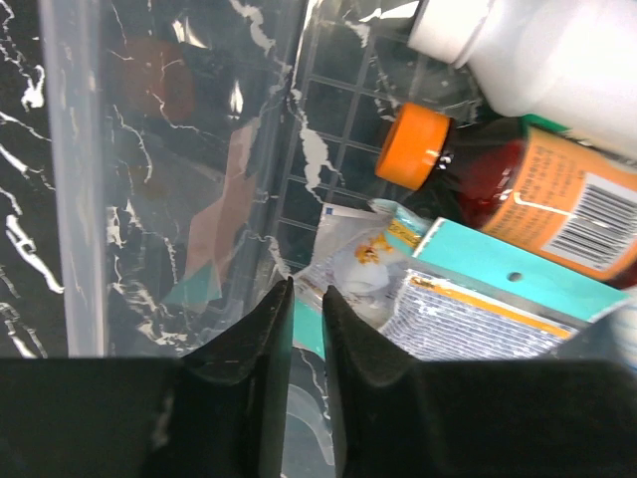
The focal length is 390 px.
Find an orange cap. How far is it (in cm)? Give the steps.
Position in the image: (414, 141)
Edge pixels: (399, 183), (426, 109)
Apparent span = sqrt((426 - 399)^2 + (183 - 109)^2) = 79 px
Actual span: about 2.7 cm
Distance = focal length * actual span / apparent span = 390 * 2.7 / 79 = 13.3 cm
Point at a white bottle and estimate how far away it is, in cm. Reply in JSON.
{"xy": [555, 60], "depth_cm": 11.0}
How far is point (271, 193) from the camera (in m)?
0.186
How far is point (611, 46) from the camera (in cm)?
10.5
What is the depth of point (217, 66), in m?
0.165
